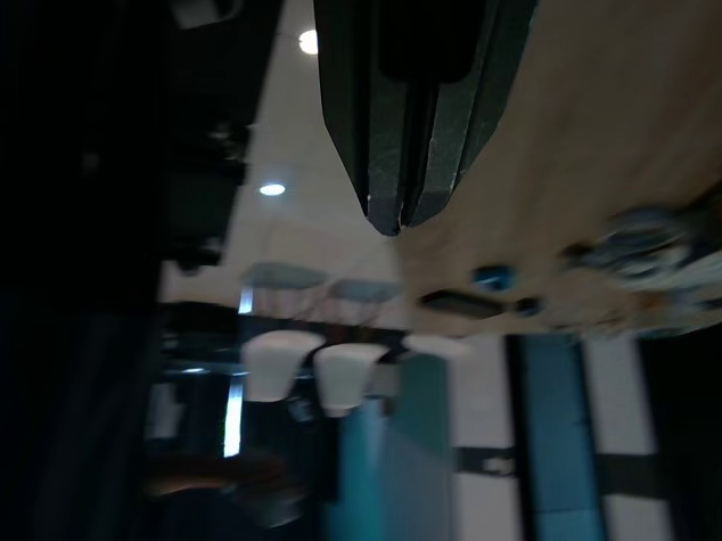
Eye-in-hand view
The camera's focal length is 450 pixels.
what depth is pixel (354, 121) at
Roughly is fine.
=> Depth: 0.07m.
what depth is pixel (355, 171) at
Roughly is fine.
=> Depth: 0.08m.
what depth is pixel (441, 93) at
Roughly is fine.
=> Depth: 0.07m.
